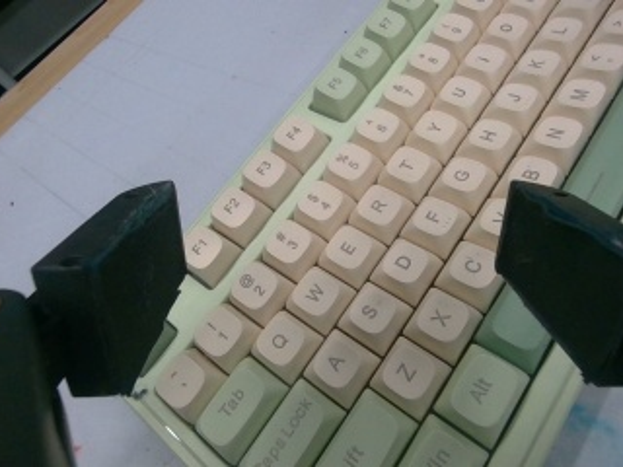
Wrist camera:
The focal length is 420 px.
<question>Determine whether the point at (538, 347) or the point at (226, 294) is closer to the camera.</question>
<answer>The point at (538, 347)</answer>
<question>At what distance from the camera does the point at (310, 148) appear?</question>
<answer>About 16.6 centimeters</answer>
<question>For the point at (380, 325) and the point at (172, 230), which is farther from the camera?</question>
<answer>The point at (380, 325)</answer>
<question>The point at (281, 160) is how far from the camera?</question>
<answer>About 16.2 centimeters</answer>
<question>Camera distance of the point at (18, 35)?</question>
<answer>About 131.3 centimeters</answer>
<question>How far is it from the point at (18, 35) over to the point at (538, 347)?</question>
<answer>About 166.8 centimeters</answer>
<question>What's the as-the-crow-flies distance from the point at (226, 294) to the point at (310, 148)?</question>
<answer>About 6.4 centimeters</answer>
